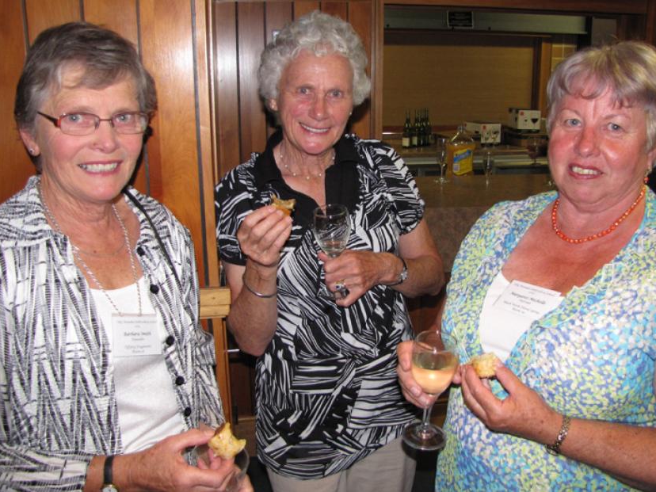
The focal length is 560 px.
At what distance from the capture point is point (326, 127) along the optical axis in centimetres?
205

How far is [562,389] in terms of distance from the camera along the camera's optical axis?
57.4 inches

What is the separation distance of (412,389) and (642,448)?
60 cm

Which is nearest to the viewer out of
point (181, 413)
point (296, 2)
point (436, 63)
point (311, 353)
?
point (181, 413)

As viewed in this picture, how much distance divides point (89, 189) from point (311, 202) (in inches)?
31.2

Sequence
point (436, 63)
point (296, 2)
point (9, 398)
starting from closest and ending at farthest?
point (9, 398), point (296, 2), point (436, 63)

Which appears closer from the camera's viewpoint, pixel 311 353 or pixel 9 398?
pixel 9 398

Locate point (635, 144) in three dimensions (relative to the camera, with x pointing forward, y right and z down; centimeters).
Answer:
(151, 84, -28)

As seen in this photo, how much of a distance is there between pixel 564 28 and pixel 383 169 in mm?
6612

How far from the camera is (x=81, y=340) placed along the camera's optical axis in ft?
4.87

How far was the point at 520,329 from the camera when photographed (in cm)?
157

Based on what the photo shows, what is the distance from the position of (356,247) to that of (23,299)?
42.7 inches

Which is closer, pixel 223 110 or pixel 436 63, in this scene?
pixel 223 110

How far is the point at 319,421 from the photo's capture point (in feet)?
6.58

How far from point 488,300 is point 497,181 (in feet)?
10.7

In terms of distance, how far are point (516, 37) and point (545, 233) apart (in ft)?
27.2

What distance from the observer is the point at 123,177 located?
61.4 inches

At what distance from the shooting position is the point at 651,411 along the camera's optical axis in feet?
4.82

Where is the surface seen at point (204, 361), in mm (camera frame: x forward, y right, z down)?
(1847, -404, 380)

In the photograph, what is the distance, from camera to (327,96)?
206 centimetres

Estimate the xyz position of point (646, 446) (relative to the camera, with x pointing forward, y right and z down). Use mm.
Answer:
(1351, 775, 487)

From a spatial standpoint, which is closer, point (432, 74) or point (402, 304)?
point (402, 304)

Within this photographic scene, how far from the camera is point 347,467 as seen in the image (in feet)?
6.74
